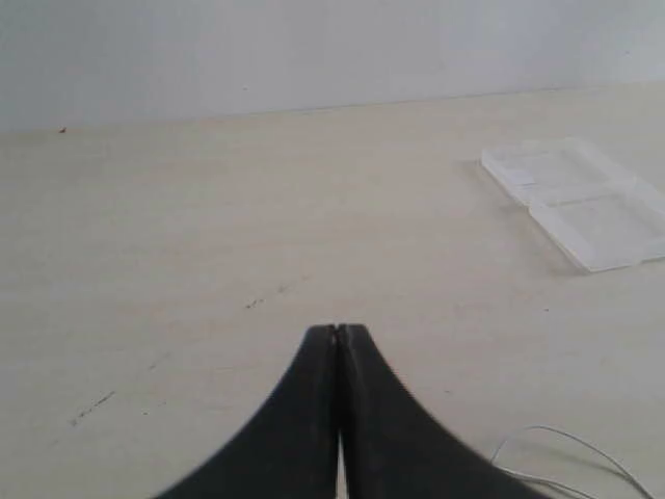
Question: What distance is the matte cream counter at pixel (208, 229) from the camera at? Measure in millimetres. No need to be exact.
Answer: Roughly 459 mm.

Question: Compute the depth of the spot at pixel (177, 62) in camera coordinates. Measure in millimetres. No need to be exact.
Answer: 614 mm, roughly.

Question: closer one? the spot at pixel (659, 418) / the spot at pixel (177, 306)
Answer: The spot at pixel (659, 418), by the look of it.

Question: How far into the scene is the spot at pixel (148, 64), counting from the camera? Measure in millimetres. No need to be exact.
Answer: About 611 mm from the camera.

